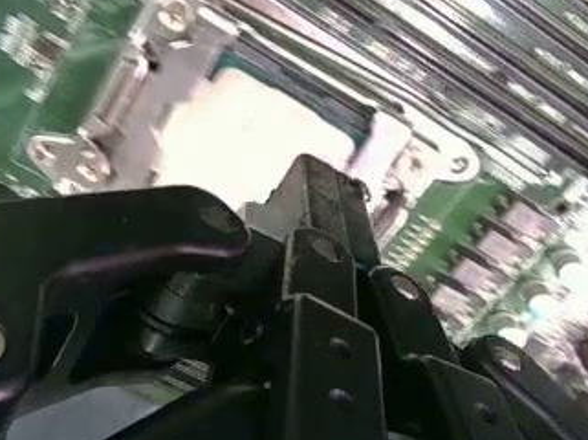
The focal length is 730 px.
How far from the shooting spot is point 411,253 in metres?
0.21

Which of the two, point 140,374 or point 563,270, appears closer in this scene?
point 140,374

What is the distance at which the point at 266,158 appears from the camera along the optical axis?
0.613ft

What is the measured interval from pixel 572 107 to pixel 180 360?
12.6cm

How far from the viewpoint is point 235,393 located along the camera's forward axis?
8.6cm

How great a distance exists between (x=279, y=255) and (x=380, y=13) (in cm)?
8.3

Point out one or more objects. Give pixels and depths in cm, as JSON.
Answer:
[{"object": "cpu", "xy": [242, 142], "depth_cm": 18.4}]

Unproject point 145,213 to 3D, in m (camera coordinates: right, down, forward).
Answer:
(-0.021, -0.001, 0.103)

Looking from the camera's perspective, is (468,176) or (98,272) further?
(468,176)

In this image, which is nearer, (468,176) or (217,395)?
(217,395)

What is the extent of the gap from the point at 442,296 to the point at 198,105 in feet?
0.29

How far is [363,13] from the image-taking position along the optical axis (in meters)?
0.17

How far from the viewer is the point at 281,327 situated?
96mm

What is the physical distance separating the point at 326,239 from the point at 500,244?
9.2 cm

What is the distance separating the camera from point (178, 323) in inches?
4.20

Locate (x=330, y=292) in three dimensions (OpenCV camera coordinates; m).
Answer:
(0.005, 0.011, 0.110)

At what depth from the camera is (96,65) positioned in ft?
0.60

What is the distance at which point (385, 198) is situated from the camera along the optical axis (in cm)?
19.7
